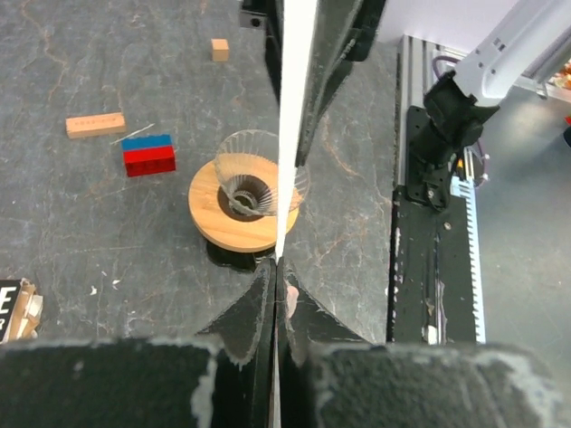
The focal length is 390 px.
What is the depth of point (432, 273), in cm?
53.7
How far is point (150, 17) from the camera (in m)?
0.676
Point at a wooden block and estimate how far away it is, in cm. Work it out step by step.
Position in the image: (100, 124)
Endpoints: (66, 129), (124, 122)
Apparent size = sqrt((124 - 66)^2 + (129 - 122)^2) = 58 px
Actual size ≈ 7.5 cm
Depth = focal length * actual size / apparent size = 390 * 7.5 / 58 = 50.4 cm
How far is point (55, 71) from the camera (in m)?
0.579
